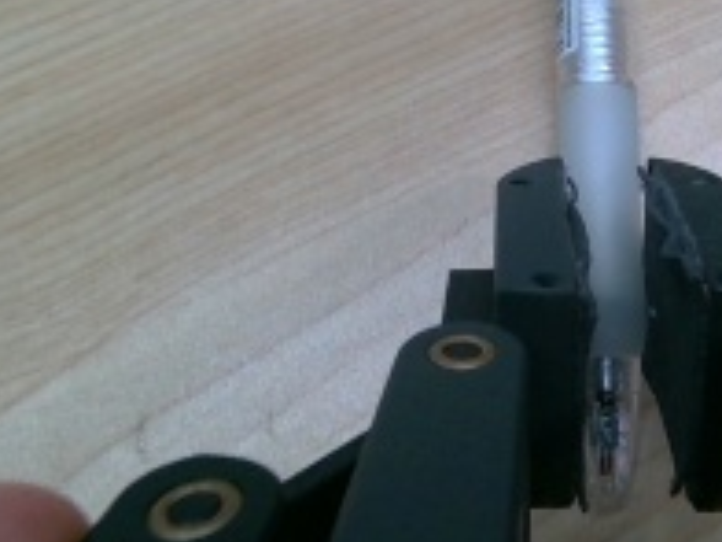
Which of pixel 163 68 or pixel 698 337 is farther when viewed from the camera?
pixel 163 68

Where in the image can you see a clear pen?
(591, 12)

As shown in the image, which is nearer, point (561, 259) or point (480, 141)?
point (561, 259)

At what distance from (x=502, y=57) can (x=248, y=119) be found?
41 millimetres

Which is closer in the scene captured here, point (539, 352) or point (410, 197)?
point (539, 352)

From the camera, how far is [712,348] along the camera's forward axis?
7.1 centimetres

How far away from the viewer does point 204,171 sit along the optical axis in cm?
12.7

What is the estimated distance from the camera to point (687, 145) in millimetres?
112

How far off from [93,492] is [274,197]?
0.150ft

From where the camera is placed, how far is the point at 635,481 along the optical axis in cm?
9.4

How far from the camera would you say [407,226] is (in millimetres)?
117

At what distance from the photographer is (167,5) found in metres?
0.138

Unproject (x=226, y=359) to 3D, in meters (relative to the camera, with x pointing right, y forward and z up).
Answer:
(-0.018, 0.117, -0.012)

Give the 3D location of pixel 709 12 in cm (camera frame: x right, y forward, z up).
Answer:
(5.5, 11.8, 4.1)

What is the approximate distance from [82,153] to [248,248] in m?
0.032

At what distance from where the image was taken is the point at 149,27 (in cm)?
13.7

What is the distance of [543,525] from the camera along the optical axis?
97 millimetres

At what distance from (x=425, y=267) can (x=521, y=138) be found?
0.080 feet
